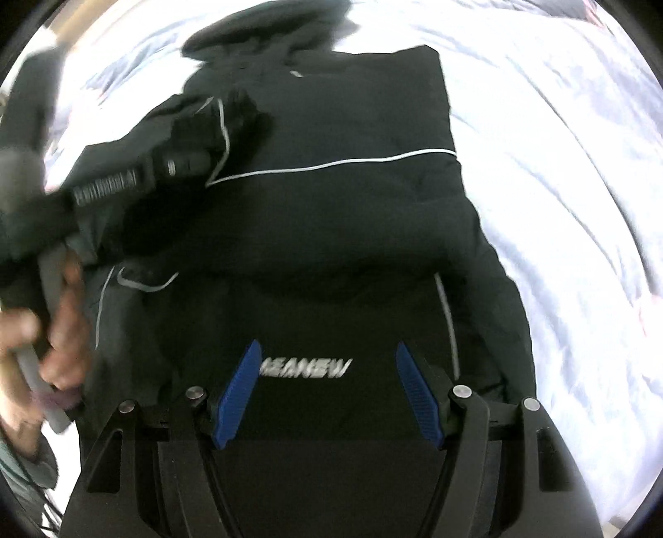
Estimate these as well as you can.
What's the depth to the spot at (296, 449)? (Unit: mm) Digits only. 156
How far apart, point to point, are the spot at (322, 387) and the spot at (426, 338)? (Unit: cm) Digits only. 7.9
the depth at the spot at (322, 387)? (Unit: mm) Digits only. 167
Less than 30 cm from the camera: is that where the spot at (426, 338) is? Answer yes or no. yes
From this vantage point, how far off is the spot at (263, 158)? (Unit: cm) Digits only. 22.7
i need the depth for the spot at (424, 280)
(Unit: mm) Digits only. 177
